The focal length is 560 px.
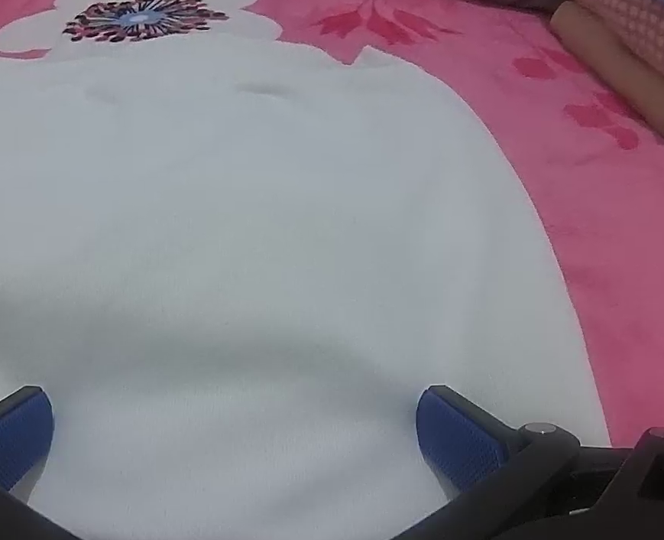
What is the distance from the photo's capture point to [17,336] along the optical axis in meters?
0.139

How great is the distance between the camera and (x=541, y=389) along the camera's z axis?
0.152 m

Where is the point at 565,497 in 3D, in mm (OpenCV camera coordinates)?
(40, 37, 84)

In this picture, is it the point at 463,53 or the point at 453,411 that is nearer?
the point at 453,411

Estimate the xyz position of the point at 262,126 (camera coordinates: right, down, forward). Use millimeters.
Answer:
(-29, -61, 237)

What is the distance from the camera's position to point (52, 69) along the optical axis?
0.279 m

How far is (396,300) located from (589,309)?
8.9 cm

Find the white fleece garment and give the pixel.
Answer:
[119,223]

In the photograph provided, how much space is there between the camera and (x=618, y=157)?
0.323 metres

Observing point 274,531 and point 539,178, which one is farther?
point 539,178

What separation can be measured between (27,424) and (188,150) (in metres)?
0.132

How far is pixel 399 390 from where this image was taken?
0.148m

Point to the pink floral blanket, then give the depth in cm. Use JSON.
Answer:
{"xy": [662, 254], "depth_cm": 24.4}

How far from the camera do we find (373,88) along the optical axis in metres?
0.284

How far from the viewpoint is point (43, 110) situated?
0.237m

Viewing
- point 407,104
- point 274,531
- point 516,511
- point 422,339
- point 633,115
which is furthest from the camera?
point 633,115

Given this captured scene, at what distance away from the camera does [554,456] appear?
85 millimetres

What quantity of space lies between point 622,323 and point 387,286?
10.3cm

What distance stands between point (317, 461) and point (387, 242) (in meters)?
0.080
